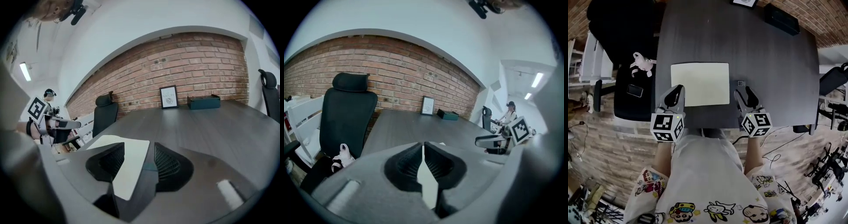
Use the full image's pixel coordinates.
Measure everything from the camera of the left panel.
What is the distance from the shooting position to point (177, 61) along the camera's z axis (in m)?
0.454

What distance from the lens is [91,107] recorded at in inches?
45.58

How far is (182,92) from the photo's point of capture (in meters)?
0.530

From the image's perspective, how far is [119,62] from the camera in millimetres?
654

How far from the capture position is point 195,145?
6.63 inches

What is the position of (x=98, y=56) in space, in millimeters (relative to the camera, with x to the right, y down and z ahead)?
(-470, -643, 565)

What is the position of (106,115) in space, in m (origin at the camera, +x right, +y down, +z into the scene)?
(-0.379, 0.051, 0.715)

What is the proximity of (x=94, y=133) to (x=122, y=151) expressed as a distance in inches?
36.86

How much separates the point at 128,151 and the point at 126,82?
0.687 meters

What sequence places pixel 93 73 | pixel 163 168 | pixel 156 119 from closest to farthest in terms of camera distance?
pixel 163 168 → pixel 156 119 → pixel 93 73

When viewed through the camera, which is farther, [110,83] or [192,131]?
[110,83]

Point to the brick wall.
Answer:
(197, 65)

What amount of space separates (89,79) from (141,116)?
3.735 feet

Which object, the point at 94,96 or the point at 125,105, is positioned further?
the point at 94,96

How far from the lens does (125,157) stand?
0.200 meters

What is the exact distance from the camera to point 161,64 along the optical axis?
1.691ft

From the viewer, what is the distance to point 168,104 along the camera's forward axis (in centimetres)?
57.1

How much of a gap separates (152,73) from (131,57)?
0.292m
